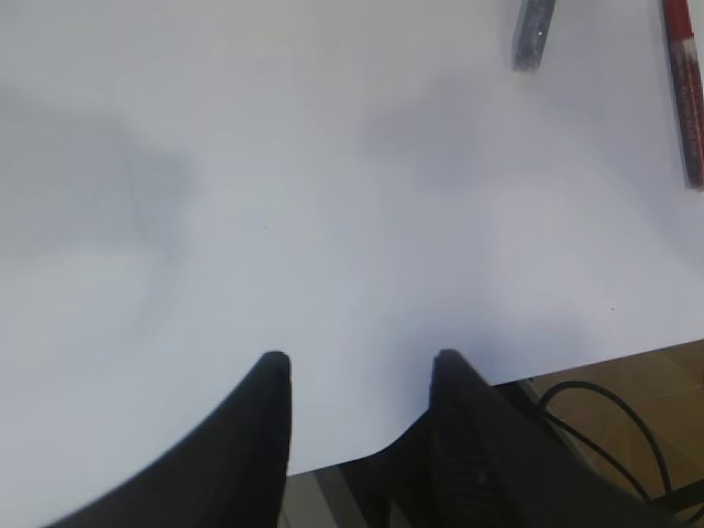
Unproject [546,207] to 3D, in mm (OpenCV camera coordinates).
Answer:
(111, -22, 310)

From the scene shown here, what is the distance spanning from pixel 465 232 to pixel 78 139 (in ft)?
0.65

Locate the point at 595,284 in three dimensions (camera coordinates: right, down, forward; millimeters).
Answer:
(144, 22, 322)

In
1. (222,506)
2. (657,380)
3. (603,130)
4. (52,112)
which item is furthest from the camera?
(657,380)

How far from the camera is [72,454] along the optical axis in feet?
0.84

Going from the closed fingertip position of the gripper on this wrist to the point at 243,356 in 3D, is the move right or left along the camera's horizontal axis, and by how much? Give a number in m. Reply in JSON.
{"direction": "left", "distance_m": 0.057}

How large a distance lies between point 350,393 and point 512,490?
22.6 cm

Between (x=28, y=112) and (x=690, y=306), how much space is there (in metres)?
0.38

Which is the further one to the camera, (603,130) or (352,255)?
(603,130)

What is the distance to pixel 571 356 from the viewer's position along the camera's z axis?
32.2cm

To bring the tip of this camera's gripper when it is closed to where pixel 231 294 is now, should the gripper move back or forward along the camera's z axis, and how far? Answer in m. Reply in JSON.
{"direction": "forward", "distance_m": 0.150}

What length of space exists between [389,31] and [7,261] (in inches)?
8.40

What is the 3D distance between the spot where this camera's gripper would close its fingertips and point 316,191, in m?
0.17

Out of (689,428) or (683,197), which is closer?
(683,197)

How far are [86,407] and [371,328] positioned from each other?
0.14m

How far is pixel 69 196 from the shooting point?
0.25 m

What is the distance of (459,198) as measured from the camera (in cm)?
29.7

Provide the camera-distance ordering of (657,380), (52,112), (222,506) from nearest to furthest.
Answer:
(222,506) < (52,112) < (657,380)

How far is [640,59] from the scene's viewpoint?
1.046ft

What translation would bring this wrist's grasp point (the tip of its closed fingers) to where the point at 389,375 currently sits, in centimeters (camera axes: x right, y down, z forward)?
(1.8, 3.8, 17.4)

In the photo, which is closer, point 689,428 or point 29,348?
point 29,348

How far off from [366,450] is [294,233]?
0.12 metres

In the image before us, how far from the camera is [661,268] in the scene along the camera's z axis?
33.3 cm

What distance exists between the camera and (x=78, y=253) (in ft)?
0.83

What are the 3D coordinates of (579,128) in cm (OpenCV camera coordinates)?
(13.0, -6.8, 31.2)

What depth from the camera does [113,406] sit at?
26.0cm

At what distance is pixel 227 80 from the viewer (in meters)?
0.26
